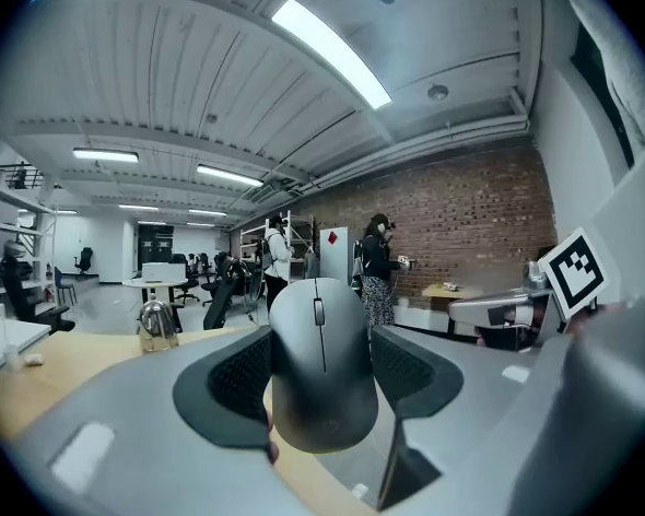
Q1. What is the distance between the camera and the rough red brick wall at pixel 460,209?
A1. 168.0 centimetres

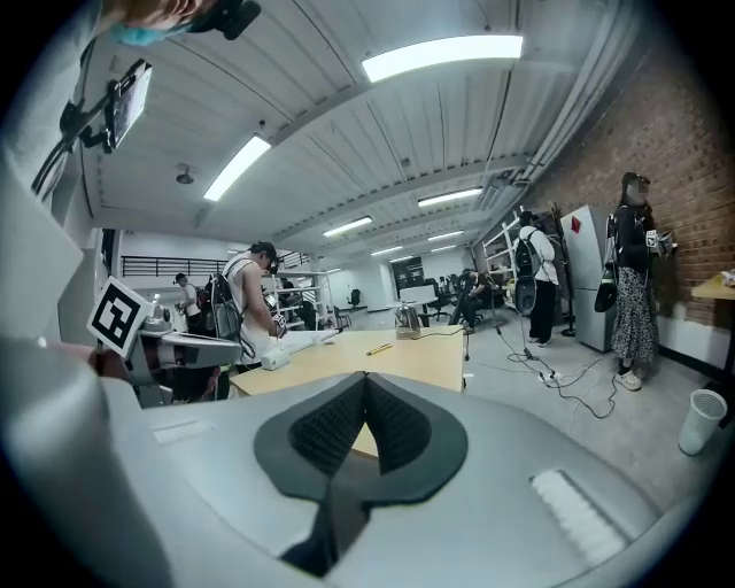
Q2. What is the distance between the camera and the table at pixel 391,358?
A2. 76.1 centimetres

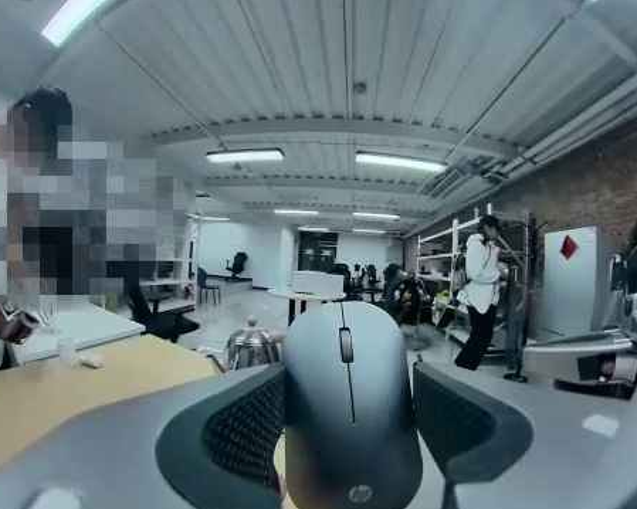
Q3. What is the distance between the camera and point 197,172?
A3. 417.8 centimetres

